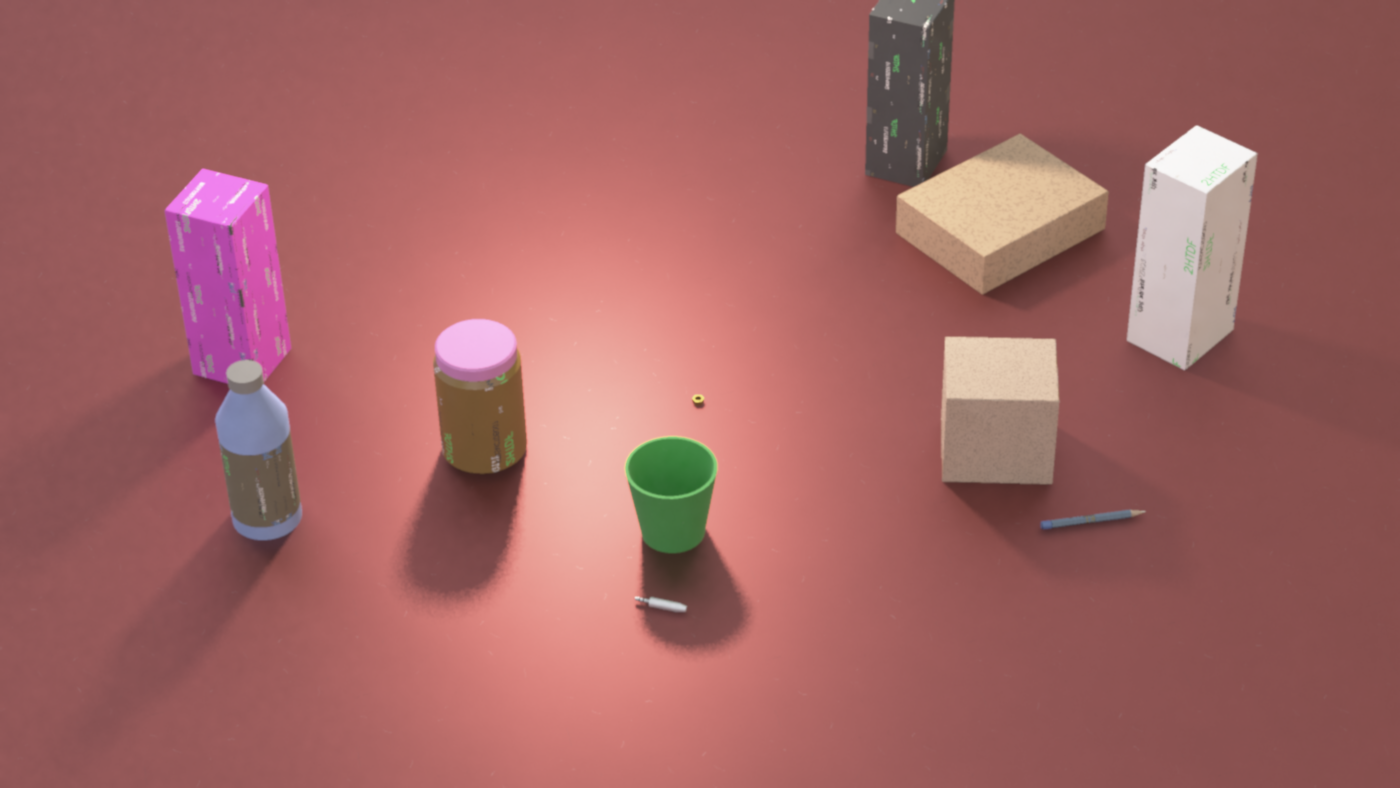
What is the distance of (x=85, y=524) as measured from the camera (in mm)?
2524

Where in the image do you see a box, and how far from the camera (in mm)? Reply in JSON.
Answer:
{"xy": [999, 410], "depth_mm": 2488}

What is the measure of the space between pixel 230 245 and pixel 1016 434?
720 millimetres

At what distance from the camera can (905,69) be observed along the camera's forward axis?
9.164 ft

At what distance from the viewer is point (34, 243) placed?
2.83 m

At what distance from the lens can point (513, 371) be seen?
8.227 feet

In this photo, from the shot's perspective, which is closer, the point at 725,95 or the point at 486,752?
the point at 486,752

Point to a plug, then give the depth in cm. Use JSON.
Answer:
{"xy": [663, 604], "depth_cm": 242.6}

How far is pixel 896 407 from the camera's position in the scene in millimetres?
2625

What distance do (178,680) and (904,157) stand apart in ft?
3.07

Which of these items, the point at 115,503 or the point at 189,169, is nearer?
the point at 115,503

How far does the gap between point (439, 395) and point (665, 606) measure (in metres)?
0.29

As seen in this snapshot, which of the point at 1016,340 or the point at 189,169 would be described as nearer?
the point at 1016,340

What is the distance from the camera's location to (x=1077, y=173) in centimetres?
281.5

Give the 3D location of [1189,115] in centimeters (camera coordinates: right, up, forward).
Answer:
(51.0, 29.0, 296.7)

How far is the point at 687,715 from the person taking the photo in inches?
92.05

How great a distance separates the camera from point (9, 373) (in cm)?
268.3

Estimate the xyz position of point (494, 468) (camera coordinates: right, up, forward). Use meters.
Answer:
(-0.185, -0.067, 2.556)

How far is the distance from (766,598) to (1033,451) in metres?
0.28
